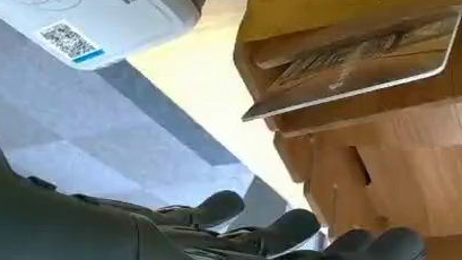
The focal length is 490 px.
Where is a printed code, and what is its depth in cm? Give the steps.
Location: (61, 35)
Edge pixels: (50, 27), (85, 54)
Apparent size = √((85 - 50)² + (54 - 27)²) = 44 px
Real size ≈ 2.0 cm
Distance = focal length · real size / apparent size = 490 · 2.0 / 44 = 22.3 cm
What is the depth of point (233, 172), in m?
2.182
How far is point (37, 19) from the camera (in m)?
0.221
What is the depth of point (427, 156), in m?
0.227
